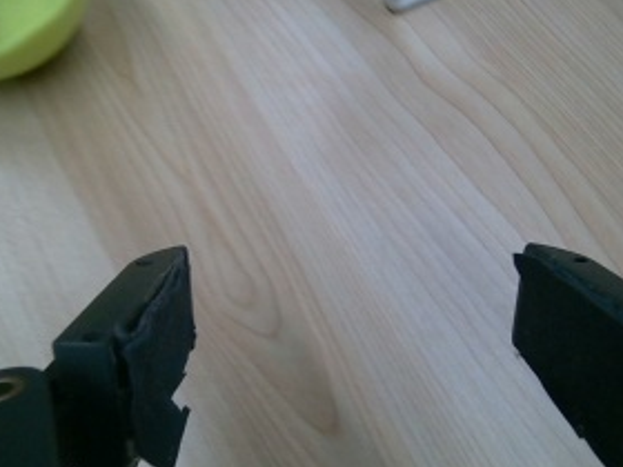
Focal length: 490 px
Q: Find the depth of the spot at pixel (x=263, y=118). I need it in centimetres. Roughly is fine.
A: ~19 centimeters
Q: Need depth of the spot at pixel (x=132, y=196) from the camera. I need it in centimetres. Roughly is fine.
A: ~18 centimeters
Q: Distance of the spot at pixel (x=152, y=145) from the lens in centimetres? Roughly is fine.
A: ~19 centimeters
Q: what depth is the spot at pixel (x=357, y=336) at
I need it in centimetres. Roughly is fine.
A: ~17 centimeters
Q: farther from camera: the spot at pixel (x=139, y=294) than the spot at pixel (x=283, y=196)? Yes or no?
A: no
Q: The spot at pixel (x=519, y=14) is how far from the camera in centimetres? Roughly is fine.
A: ~23 centimeters
Q: I want to know how far the spot at pixel (x=357, y=336) is from the spot at pixel (x=263, y=118). I need it in centimetres. Roughly is fine.
A: ~9 centimeters
